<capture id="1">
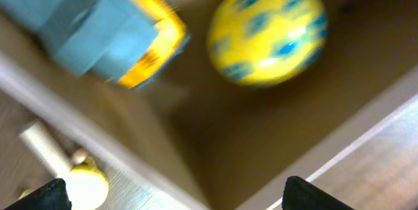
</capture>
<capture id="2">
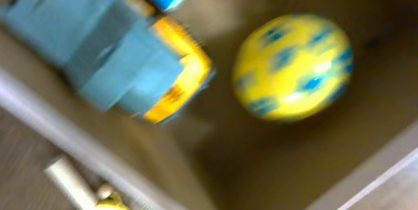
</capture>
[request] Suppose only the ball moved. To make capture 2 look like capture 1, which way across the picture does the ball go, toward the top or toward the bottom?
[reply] Toward the top
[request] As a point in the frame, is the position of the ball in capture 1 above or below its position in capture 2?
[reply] Above
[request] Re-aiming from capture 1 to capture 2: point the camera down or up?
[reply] Up
